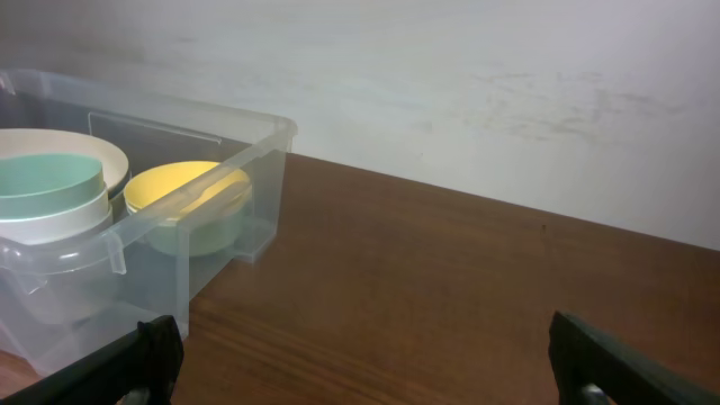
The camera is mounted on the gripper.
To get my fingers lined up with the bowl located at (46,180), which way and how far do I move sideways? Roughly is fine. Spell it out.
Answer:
left: twenty-three centimetres
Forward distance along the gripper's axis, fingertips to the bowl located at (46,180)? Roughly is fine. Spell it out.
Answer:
eighteen centimetres
